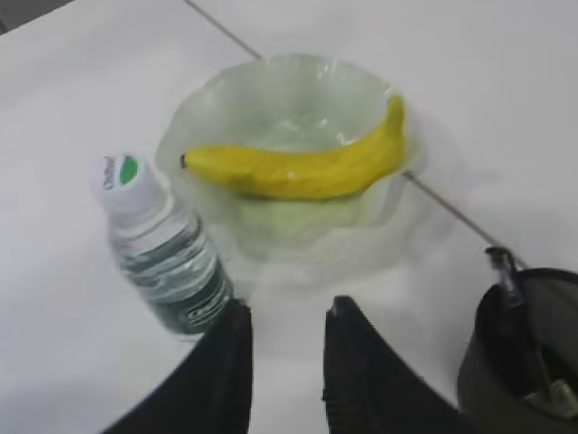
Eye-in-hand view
Q: Work out whether point (x=410, y=313) or the eraser at (x=555, y=396) is the more distant one.
A: point (x=410, y=313)
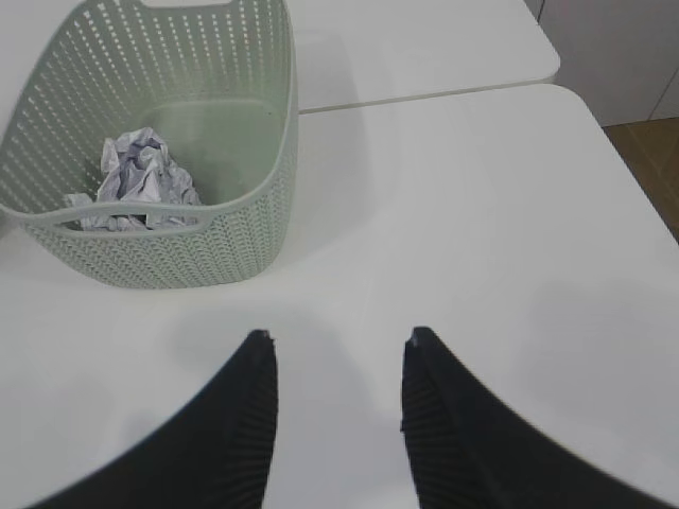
Q: Work out whether point (x=413, y=217) or the sage green basket at (x=212, y=245) is the more distant one.
A: point (x=413, y=217)
